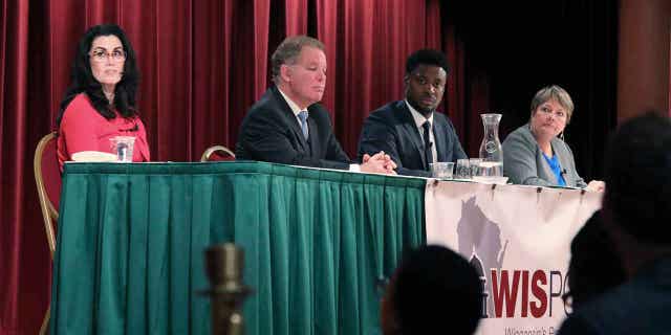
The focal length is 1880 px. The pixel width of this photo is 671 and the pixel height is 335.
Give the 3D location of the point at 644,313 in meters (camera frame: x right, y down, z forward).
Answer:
(0.37, 0.17, 2.24)

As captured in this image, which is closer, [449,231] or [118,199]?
[118,199]

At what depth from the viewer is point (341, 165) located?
7277 mm

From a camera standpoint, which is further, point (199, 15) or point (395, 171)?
point (199, 15)

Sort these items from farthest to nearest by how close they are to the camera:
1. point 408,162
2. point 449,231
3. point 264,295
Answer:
point 408,162
point 449,231
point 264,295

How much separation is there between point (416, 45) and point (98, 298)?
8.65 metres

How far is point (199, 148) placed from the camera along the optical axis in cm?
1105

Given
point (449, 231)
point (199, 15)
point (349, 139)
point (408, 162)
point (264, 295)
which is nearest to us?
point (264, 295)

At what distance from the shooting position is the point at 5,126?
30.0ft

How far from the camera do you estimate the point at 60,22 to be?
31.4ft

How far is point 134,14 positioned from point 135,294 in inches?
193

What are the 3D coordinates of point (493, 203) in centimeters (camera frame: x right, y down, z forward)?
(60, 14, 718)

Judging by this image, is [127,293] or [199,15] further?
[199,15]

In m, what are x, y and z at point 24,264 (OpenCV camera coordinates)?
(-1.53, 0.48, 9.24)

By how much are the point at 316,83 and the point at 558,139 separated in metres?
2.59

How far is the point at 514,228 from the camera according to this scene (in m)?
7.34

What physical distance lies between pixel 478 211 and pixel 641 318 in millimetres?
4833

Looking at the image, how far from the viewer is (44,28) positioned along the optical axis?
942 cm

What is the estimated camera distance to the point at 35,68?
941 centimetres

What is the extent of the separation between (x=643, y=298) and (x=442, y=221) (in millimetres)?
4555

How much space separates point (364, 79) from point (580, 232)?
9.76 m

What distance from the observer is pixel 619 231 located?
245 cm

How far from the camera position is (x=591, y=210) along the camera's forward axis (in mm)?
8180
